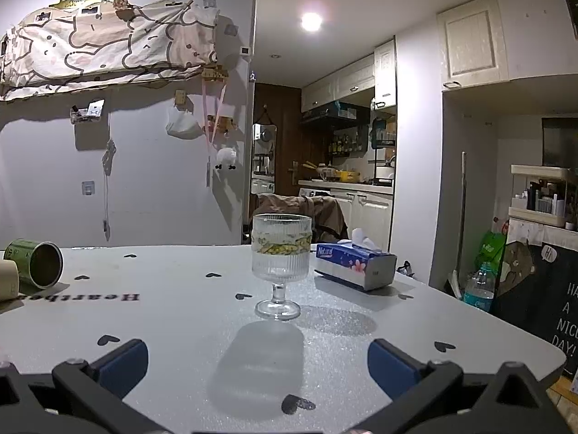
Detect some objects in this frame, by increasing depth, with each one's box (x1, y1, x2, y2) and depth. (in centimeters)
1. clear drinking glass: [252, 214, 312, 320]; 38.4 cm
2. green paper cup: [4, 239, 63, 289]; 46.3 cm
3. blue tissue box: [315, 242, 397, 291]; 51.4 cm
4. white plastic bag: [166, 107, 203, 139]; 128.8 cm
5. clear plastic bottle: [463, 263, 496, 312]; 141.8 cm
6. green plastic bag: [475, 232, 506, 277]; 161.1 cm

